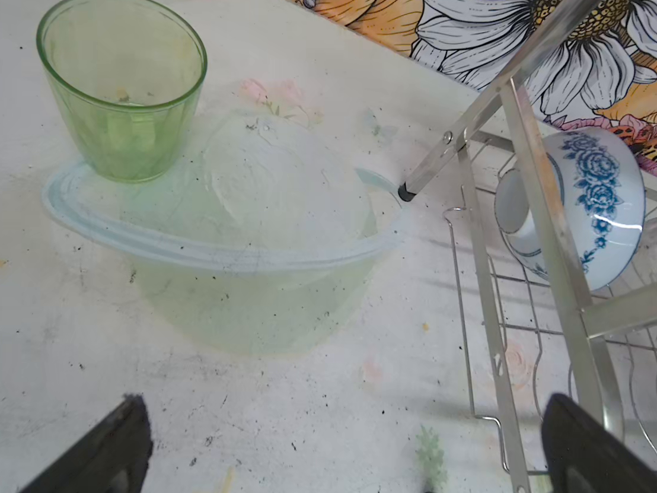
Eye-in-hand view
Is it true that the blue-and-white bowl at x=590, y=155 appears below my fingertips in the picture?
no

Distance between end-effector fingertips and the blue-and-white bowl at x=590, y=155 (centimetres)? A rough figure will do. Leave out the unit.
25

